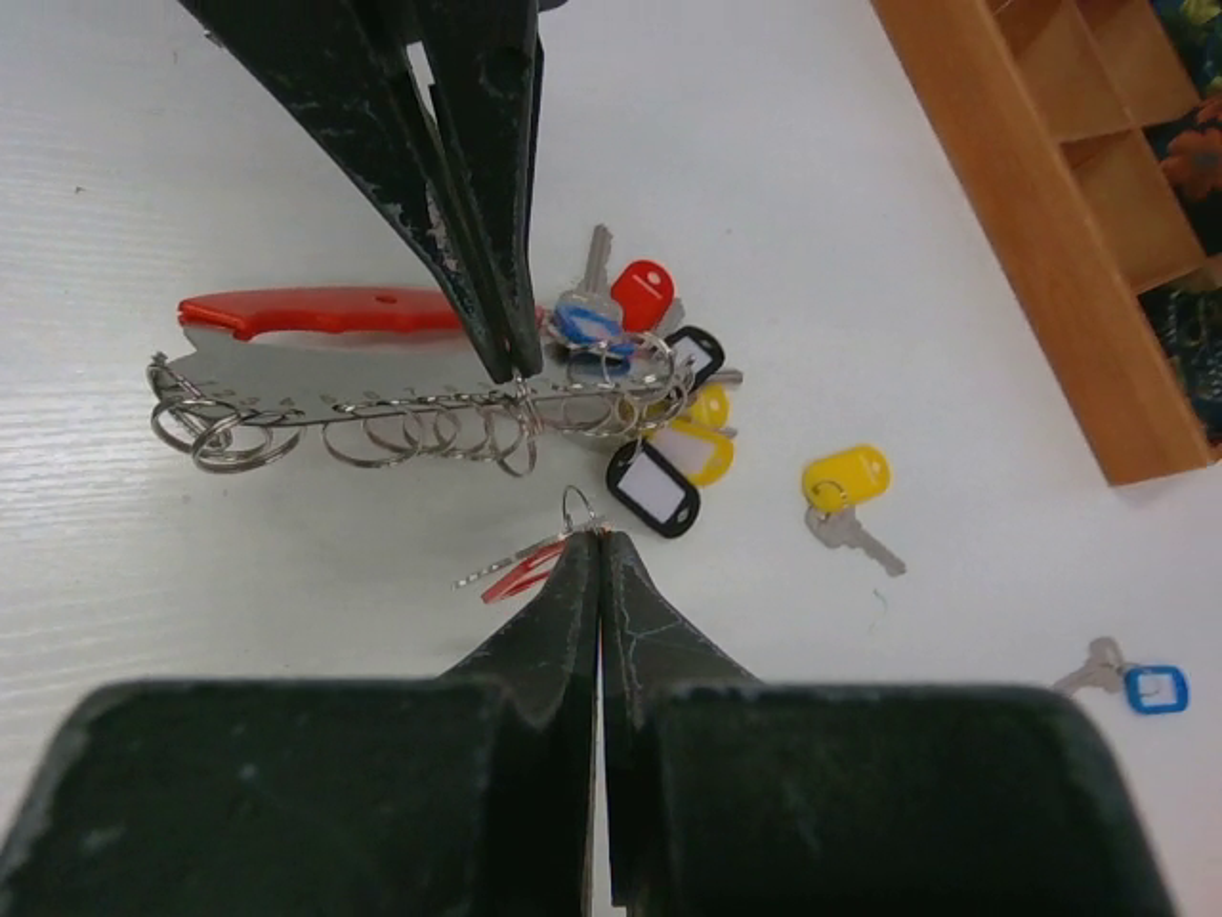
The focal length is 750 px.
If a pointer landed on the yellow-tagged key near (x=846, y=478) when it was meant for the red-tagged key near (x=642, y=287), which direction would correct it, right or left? left
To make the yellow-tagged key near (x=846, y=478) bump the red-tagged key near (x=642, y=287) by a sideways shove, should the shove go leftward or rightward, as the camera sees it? leftward
